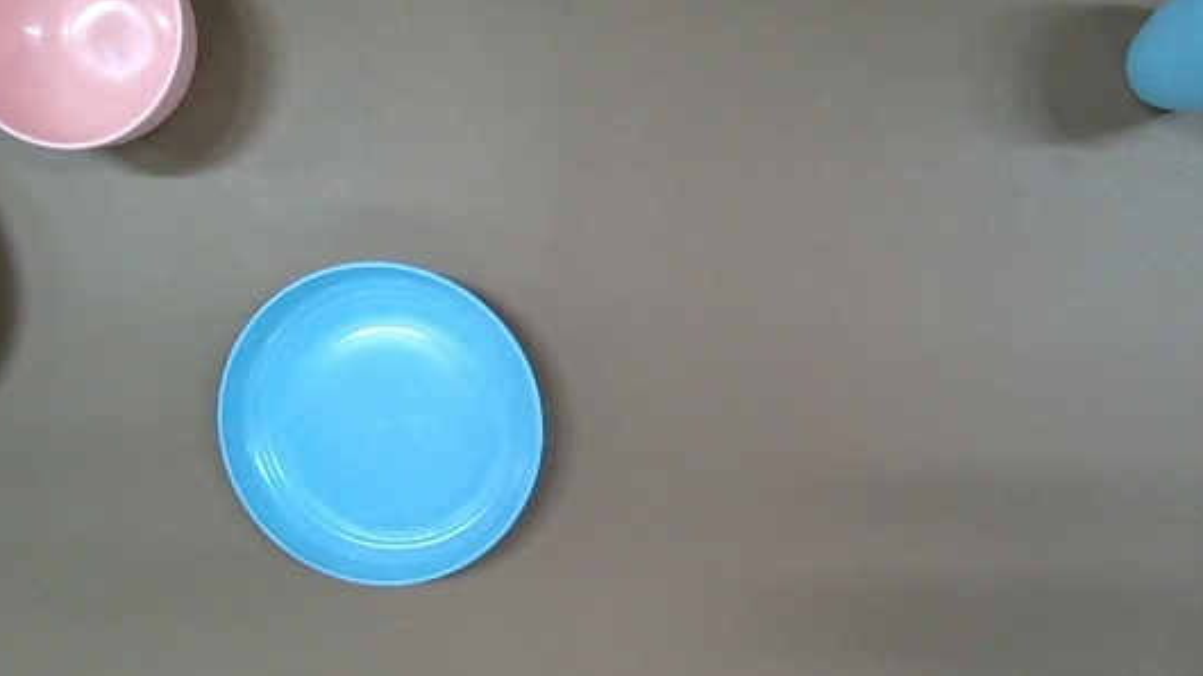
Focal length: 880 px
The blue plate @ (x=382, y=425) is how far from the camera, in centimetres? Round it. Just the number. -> 55
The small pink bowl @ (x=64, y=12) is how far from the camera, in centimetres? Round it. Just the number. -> 51
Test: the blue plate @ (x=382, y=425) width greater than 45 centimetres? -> no
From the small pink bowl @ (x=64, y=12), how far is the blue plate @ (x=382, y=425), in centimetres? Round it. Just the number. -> 30
